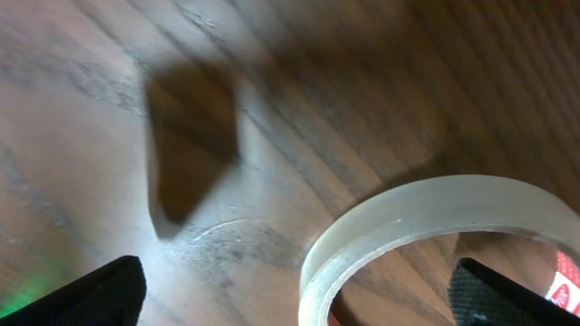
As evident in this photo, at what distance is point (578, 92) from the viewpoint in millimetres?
73

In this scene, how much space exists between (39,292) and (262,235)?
0.09 meters

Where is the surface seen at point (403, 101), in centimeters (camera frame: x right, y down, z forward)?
(2.7, -1.5, 7.7)

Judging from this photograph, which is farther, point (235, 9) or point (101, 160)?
point (101, 160)

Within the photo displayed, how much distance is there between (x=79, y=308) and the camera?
0.234 ft

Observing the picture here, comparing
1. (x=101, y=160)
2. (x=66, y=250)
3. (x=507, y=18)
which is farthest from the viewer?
(x=66, y=250)

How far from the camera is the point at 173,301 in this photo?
0.12 m

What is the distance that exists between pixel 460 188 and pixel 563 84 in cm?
3.3

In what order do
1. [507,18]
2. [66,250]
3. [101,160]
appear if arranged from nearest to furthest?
1. [507,18]
2. [101,160]
3. [66,250]

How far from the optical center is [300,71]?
7.5 cm

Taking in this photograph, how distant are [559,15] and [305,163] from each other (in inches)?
2.50

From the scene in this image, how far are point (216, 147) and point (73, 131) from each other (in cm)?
3.8

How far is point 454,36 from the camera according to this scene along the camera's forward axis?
2.70 inches

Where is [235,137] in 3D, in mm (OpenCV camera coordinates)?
(-14, -6, 84)

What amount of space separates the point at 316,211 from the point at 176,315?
0.248 feet

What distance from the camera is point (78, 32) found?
7.3 centimetres

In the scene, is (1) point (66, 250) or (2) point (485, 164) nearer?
(2) point (485, 164)

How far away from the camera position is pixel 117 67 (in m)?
0.08

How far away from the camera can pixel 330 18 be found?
68 millimetres

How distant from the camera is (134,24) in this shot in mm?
71

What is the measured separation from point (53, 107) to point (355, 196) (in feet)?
0.27

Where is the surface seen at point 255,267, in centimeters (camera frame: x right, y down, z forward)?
(-1.2, 3.5, 11.0)

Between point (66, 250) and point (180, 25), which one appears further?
point (66, 250)
